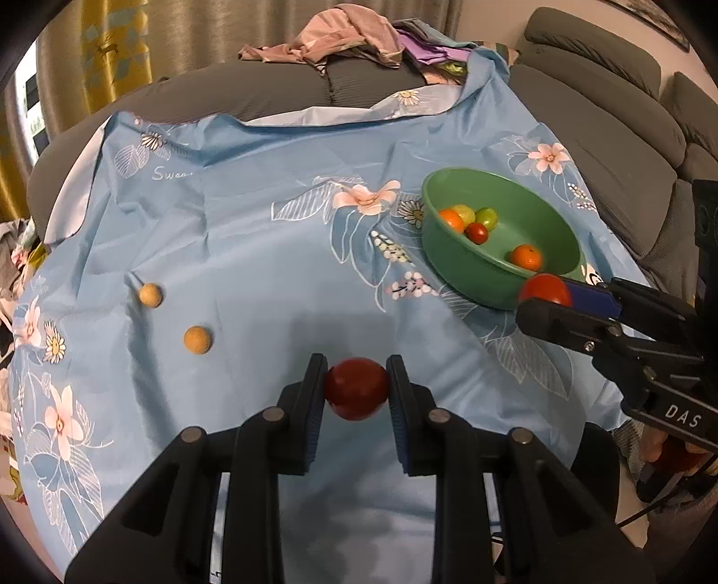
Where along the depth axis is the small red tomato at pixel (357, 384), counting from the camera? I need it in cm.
About 10.2 centimeters

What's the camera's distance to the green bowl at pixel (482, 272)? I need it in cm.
About 23.2 centimeters

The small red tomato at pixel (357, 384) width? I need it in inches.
About 1.0 inches

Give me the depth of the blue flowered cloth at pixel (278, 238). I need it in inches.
About 12.3 inches

